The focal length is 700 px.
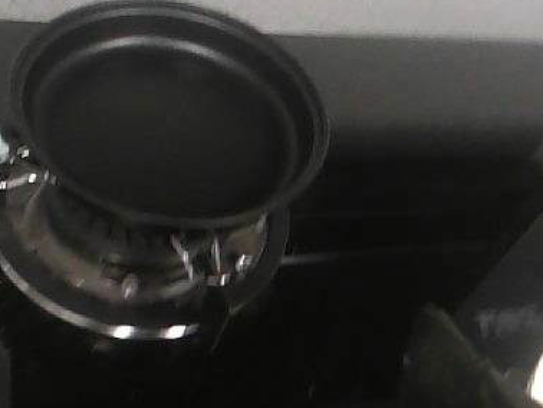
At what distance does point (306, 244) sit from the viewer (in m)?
0.45

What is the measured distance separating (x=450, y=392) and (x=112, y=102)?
318mm

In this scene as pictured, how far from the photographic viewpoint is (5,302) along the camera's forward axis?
0.36m

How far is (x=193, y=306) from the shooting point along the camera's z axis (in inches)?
15.10

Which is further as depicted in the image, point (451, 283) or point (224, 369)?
point (451, 283)

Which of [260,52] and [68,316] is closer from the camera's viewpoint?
[68,316]

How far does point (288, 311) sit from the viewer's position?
1.348 feet

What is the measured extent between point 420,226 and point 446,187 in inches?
1.92

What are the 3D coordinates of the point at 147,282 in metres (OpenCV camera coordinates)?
(-0.068, 0.043, 0.379)

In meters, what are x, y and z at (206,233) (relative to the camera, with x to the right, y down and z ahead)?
(-0.032, 0.014, 0.343)

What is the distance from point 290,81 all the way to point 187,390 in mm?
181

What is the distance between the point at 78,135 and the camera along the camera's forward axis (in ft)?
1.19

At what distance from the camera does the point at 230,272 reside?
0.40 meters

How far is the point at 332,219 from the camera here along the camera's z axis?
0.47 meters

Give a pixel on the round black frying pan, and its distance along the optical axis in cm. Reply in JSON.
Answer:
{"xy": [170, 111], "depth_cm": 39.7}

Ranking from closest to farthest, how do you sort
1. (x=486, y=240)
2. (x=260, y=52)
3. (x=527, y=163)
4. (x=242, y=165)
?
(x=242, y=165) < (x=260, y=52) < (x=486, y=240) < (x=527, y=163)

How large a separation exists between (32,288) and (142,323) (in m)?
0.06

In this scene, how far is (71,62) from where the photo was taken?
0.38m
